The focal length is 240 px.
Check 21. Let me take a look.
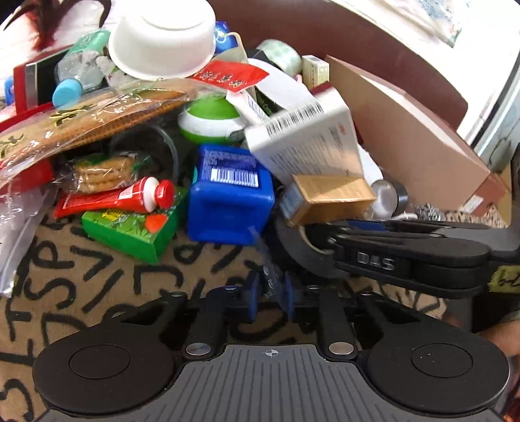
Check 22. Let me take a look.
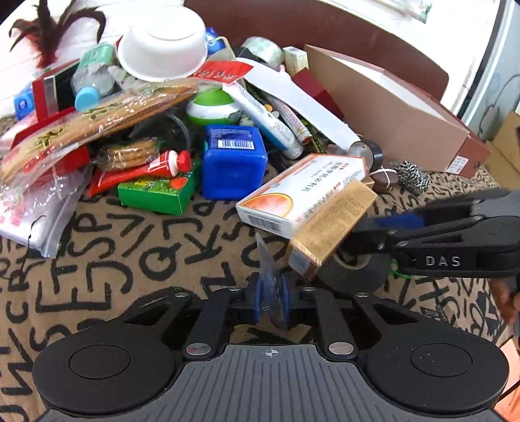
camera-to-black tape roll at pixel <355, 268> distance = 7.4 inches
